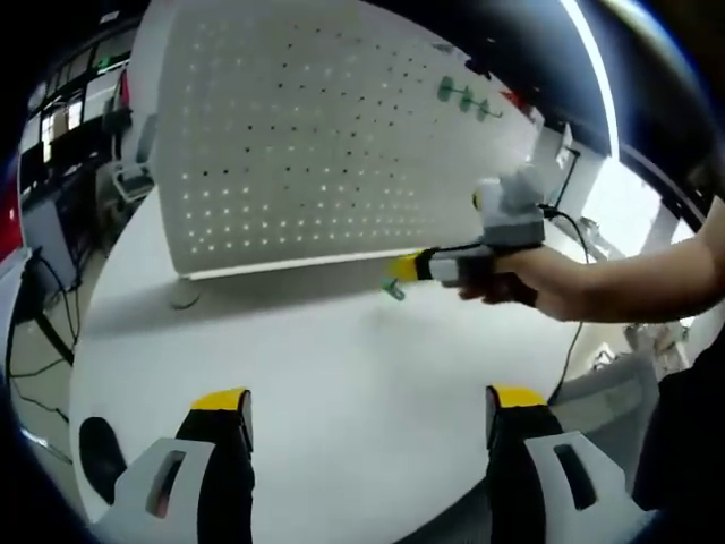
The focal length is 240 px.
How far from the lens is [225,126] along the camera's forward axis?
189 mm

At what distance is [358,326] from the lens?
0.305m

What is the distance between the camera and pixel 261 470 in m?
0.144

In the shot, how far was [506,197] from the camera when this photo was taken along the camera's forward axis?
0.180 metres

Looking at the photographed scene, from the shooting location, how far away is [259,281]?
1.057ft

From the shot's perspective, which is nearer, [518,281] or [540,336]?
[518,281]

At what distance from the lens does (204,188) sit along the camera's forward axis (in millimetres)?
221

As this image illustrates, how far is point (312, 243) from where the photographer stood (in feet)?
1.158

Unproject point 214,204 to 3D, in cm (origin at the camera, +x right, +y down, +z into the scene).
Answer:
(-18.4, -8.9, 24.1)

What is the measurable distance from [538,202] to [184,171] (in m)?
0.365

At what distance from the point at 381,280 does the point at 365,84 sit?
292 mm

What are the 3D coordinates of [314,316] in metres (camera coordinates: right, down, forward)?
(-0.066, 0.050, 0.301)

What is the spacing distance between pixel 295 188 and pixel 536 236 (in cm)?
27.9

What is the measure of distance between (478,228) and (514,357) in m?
0.345

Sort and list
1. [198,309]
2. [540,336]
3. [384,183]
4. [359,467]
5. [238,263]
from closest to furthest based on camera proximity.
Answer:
[359,467] → [198,309] → [238,263] → [384,183] → [540,336]

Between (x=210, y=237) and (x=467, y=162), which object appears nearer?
(x=210, y=237)

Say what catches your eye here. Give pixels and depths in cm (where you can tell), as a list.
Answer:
- small green hook (394, 290)
- white perforated mounting board (306, 147): 25.3 cm
- cable (569, 355)
- white table (340, 363): 25.7 cm

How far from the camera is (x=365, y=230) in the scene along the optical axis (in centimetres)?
38.6
